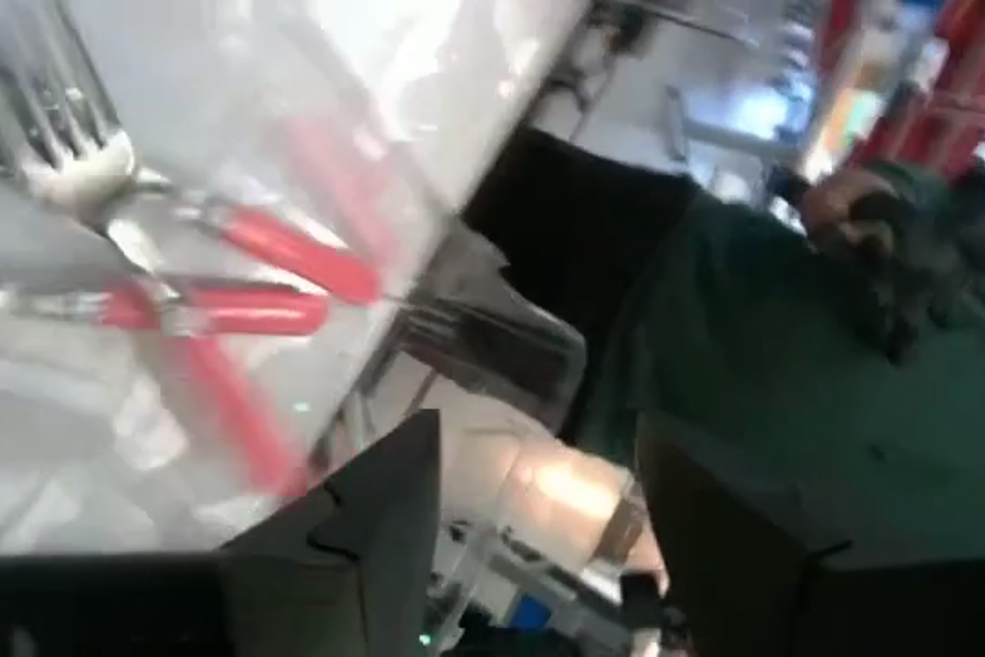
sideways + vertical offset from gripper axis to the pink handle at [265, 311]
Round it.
Go 11 centimeters left and 3 centimeters down.
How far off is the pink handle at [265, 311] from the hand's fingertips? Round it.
Close to 19 centimeters.
